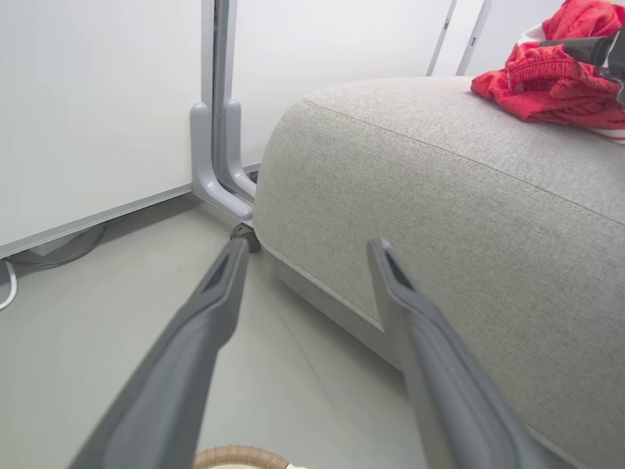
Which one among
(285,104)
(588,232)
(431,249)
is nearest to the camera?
(588,232)

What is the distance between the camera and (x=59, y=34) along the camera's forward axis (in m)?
0.374

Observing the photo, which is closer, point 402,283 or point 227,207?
point 402,283

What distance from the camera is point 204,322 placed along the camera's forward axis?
2.92 inches

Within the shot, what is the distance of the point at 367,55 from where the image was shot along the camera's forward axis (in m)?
0.939

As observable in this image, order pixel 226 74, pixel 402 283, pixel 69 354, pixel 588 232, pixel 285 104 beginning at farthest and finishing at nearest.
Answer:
pixel 285 104, pixel 226 74, pixel 69 354, pixel 588 232, pixel 402 283

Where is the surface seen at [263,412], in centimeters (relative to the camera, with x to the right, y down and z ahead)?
(-6.1, 22.3, 40.2)

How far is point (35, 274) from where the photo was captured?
50.6cm

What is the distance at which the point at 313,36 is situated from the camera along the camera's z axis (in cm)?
72.4

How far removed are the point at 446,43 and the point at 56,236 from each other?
1.499 m

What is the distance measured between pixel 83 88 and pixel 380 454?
2.014 ft

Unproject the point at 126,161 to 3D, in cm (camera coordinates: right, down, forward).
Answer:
(-30.9, -12.1, 52.6)

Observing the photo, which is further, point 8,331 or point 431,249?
point 8,331

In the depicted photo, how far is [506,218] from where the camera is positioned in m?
0.263

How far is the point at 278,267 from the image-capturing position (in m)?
0.490

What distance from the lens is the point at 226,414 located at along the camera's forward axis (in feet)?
1.293

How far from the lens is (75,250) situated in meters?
0.554

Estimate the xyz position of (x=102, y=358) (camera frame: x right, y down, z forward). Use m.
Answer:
(-0.277, 0.164, 0.420)

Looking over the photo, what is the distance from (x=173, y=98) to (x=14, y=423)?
49.3 centimetres

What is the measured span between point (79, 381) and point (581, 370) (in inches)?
21.07

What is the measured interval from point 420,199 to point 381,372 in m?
0.295

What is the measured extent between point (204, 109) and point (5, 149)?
0.303 metres

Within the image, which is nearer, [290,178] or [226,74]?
[290,178]
